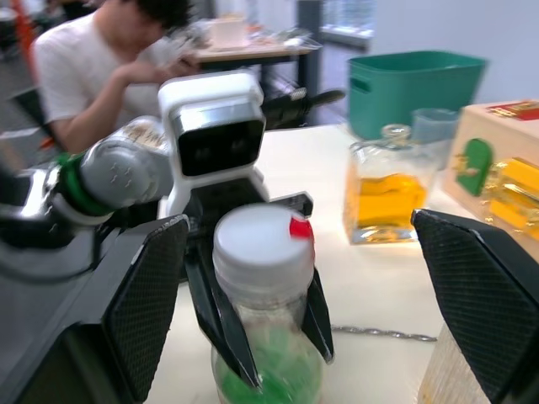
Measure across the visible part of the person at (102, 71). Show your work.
Real size: about 40.2 cm
Endpoints: (41, 100), (172, 39)
Size in the image = sqrt((172 - 41)^2 + (100 - 39)^2) = 145 px
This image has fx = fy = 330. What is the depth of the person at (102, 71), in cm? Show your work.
Distance = focal length * real size / size in the image = 330 * 40.2 / 145 = 91.5 cm
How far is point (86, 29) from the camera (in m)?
0.870
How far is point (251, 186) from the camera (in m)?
0.189
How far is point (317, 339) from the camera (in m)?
0.134
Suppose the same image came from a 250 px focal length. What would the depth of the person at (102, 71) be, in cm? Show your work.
Distance = focal length * real size / size in the image = 250 * 40.2 / 145 = 69.3 cm
